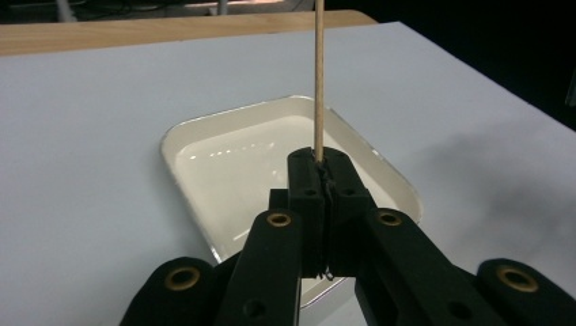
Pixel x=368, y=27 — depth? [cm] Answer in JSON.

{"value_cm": 46.8}

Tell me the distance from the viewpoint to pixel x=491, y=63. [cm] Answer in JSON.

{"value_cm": 75.6}

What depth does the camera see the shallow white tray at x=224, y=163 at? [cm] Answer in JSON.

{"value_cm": 22.0}

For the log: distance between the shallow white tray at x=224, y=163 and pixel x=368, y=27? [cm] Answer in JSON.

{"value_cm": 37.3}

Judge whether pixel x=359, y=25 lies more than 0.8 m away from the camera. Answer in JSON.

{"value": false}

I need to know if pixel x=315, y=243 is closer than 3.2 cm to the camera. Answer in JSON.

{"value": false}

